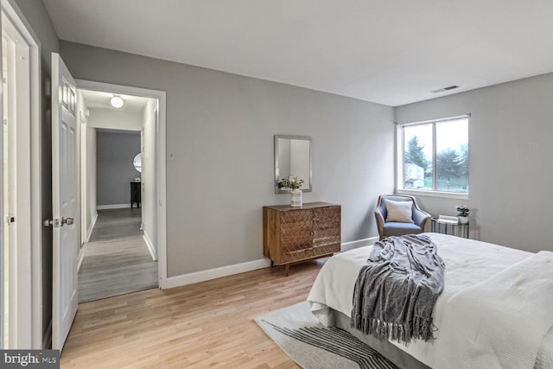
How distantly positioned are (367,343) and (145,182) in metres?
4.69

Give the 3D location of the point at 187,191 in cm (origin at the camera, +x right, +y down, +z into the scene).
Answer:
(-104, 8, 333)

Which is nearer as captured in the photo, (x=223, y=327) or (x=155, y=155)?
(x=223, y=327)

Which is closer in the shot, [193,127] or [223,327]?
[223,327]

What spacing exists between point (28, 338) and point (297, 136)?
134 inches

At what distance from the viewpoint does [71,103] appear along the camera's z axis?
2443mm

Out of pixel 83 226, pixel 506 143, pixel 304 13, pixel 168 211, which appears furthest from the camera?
pixel 83 226

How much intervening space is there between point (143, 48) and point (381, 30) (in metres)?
2.28

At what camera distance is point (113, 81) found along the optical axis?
2908 mm

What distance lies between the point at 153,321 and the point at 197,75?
2627 mm

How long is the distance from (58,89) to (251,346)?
2.32 m

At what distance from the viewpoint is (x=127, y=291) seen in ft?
10.4

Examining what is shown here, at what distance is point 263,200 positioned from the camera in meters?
3.89

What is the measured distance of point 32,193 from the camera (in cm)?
181

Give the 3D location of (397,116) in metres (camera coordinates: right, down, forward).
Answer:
(2.25, -1.27, 5.30)

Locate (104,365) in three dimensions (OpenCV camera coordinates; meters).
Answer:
(-1.18, 1.24, 1.95)

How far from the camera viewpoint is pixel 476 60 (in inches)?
122

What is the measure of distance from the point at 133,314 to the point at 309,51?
10.1 feet

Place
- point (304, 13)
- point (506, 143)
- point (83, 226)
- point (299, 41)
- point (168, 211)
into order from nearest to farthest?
point (304, 13) → point (299, 41) → point (168, 211) → point (506, 143) → point (83, 226)

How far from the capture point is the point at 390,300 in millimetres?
1812

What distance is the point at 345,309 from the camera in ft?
7.01

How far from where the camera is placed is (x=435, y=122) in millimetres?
4762
